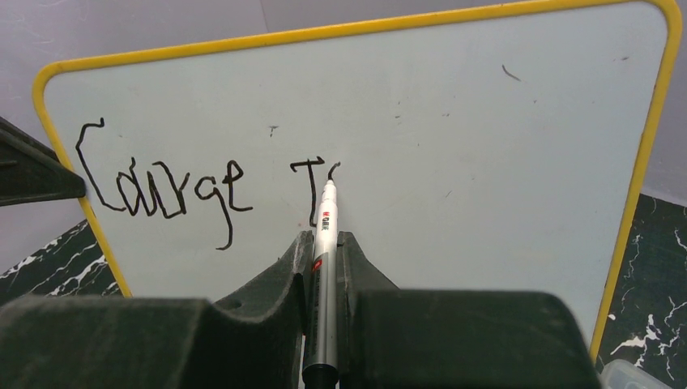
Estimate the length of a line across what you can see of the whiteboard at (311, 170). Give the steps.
Physical span: about 34.3 cm
Edge pixels: (74, 170), (643, 170)
Apparent span = 643 - 74 = 569 px
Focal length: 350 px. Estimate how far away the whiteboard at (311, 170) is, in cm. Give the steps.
Distance from the camera = focal length * physical span / apparent span = 350 * 34.3 / 569 = 21.1 cm
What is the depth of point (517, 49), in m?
0.18
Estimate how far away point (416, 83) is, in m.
0.19
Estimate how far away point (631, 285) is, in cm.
35.2
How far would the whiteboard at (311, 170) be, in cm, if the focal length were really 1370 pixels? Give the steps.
Distance from the camera = focal length * physical span / apparent span = 1370 * 34.3 / 569 = 82.6 cm
